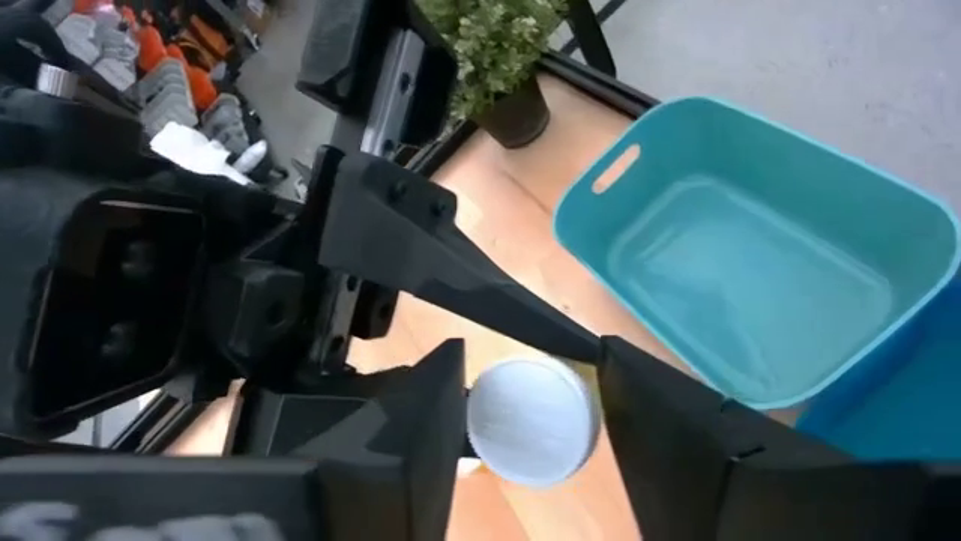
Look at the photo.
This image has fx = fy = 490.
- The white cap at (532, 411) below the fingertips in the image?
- Yes.
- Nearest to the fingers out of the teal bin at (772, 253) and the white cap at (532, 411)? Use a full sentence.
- Weighing the teal bin at (772, 253) against the white cap at (532, 411), the one closer to the hand is the white cap.
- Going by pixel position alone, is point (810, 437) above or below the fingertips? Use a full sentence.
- Point (810, 437) appears below the fingertips in the photo.
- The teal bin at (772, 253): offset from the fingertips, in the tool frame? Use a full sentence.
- In the end effector's own frame, reaching the teal bin at (772, 253) takes a move of 7.6 inches right, 2.0 inches down and 8.9 inches forward.
